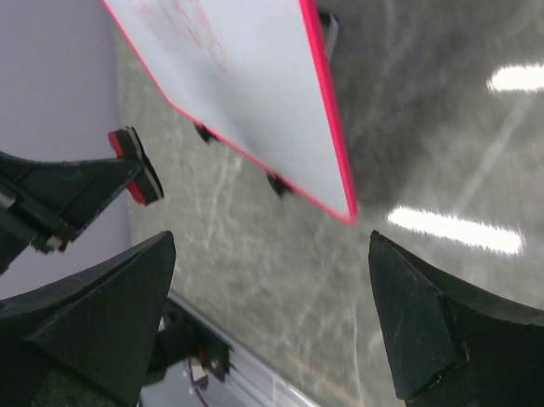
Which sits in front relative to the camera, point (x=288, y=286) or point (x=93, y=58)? Going with point (x=288, y=286).
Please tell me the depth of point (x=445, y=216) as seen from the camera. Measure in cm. It's about 28.4cm away.
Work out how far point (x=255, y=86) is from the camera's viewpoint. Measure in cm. That's 26.6cm.
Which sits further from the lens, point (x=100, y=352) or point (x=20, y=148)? I think point (x=20, y=148).
